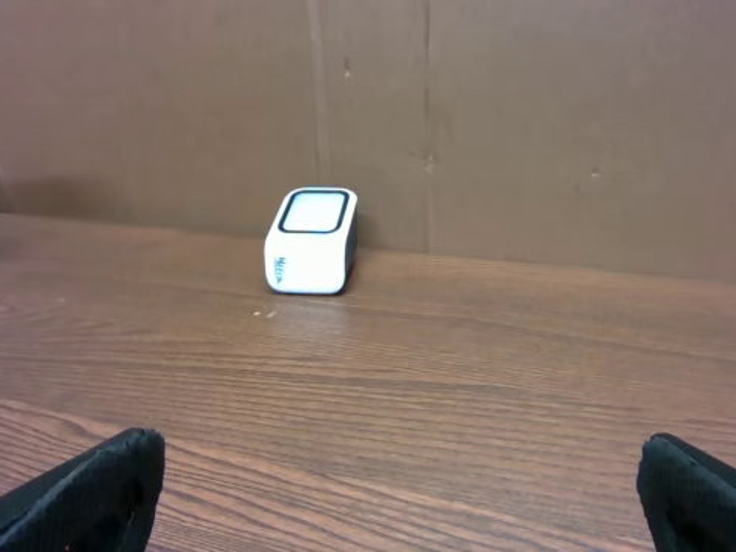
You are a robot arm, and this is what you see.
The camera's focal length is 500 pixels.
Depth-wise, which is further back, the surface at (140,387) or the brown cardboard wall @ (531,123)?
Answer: brown cardboard wall @ (531,123)
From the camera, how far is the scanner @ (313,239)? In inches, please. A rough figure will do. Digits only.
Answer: 21
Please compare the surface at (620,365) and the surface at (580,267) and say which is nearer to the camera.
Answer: surface at (620,365)
